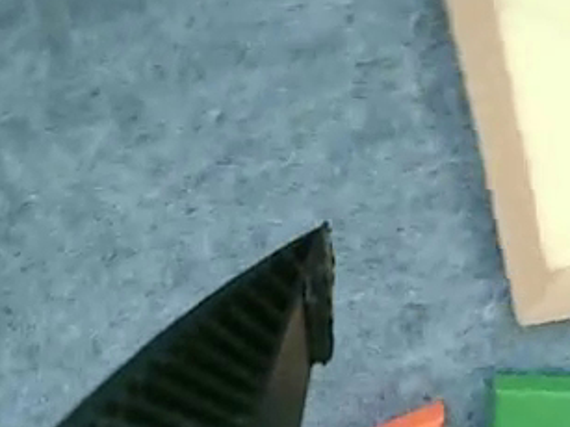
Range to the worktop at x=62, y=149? The worktop at x=62, y=149 has a depth from the camera of 212 mm.
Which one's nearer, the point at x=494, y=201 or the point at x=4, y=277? Looking at the point at x=494, y=201 and the point at x=4, y=277, the camera sits closer to the point at x=494, y=201.
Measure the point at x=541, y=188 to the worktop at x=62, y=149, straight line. The Euclidean distance from the point at x=541, y=188 to the worktop at x=62, y=149 measures 117 mm.
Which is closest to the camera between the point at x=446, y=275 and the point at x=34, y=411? When the point at x=446, y=275 and the point at x=34, y=411 are compared by distance to the camera, the closer is the point at x=446, y=275.
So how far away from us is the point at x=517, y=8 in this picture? The distance from the camera to the point at x=517, y=8 is 180 mm.
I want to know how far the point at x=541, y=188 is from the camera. The depth of the point at x=541, y=188 is 197 mm.
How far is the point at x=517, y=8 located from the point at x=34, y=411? The segment joining the point at x=517, y=8 and the point at x=34, y=411 has a length of 170 mm.
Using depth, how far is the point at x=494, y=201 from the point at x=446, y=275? The segment joining the point at x=494, y=201 and the point at x=446, y=275 has a length of 28 mm.
